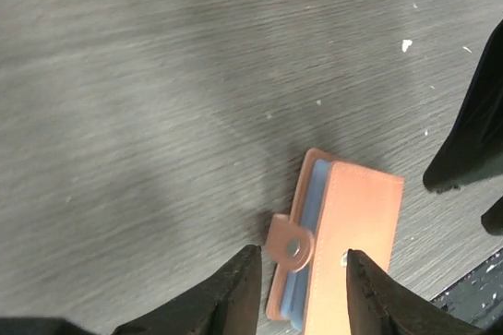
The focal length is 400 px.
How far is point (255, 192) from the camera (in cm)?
22.4
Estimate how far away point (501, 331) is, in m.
0.037
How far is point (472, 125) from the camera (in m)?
0.172
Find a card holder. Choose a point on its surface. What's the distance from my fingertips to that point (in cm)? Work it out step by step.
Where the fingertips would meet: at (302, 252), depth ≈ 14.9 cm
Card holder: at (362, 195), depth ≈ 22.2 cm
Forward = object depth − fingertip depth = 22.2 − 14.9 = 7.3 cm
Right of the fingertips ≈ 3.2 cm
Down from the fingertips ≈ -2.3 cm
Distance = √(forward² + right² + down²) = √(7.3² + 3.2² + (-2.3)²) = 8.3 cm
